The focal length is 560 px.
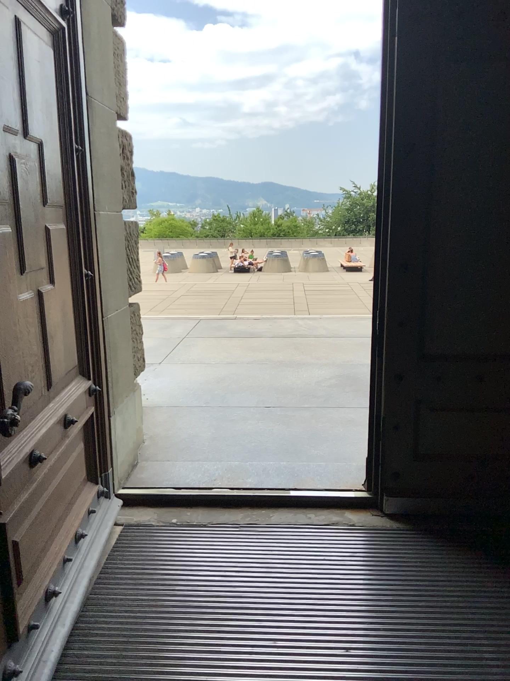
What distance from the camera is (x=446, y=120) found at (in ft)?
8.12

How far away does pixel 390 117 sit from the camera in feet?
8.07

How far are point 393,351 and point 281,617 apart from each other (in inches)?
50.2

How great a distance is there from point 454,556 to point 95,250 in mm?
2105

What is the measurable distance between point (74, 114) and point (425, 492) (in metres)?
2.36

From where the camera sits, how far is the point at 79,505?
2.38 meters

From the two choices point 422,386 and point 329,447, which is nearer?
point 422,386

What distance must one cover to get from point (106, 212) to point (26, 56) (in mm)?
951

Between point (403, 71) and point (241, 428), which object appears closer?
point (403, 71)

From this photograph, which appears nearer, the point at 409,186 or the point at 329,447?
the point at 409,186

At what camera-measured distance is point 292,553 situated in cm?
251

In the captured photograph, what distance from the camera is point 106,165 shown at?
274 cm

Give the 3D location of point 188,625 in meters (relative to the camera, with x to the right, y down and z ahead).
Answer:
(-0.25, 1.05, 2.07)

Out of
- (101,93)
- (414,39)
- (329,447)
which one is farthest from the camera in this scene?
(329,447)

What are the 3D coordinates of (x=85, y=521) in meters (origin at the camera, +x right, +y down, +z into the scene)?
(-0.74, 0.79, 2.43)

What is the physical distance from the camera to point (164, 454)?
347cm

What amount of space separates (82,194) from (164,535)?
1.58 metres

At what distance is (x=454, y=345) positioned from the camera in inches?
105

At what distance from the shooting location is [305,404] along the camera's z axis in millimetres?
4418

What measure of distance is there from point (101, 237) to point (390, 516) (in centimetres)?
195

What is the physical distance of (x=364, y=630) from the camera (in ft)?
6.68

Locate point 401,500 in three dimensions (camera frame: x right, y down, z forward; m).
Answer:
(0.72, 0.80, 2.81)

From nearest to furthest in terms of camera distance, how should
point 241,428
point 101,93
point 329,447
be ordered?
1. point 101,93
2. point 329,447
3. point 241,428
